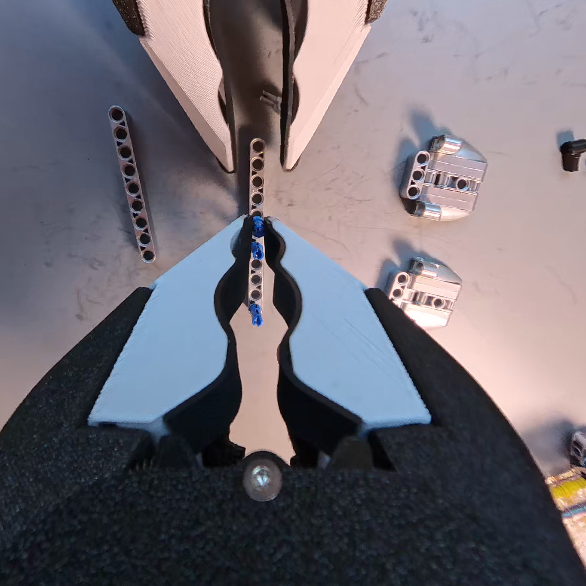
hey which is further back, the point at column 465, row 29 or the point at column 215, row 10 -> The point at column 465, row 29
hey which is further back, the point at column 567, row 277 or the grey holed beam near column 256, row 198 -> The point at column 567, row 277
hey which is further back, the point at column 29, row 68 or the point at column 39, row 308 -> The point at column 39, row 308
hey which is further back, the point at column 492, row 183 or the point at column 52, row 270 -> The point at column 492, row 183
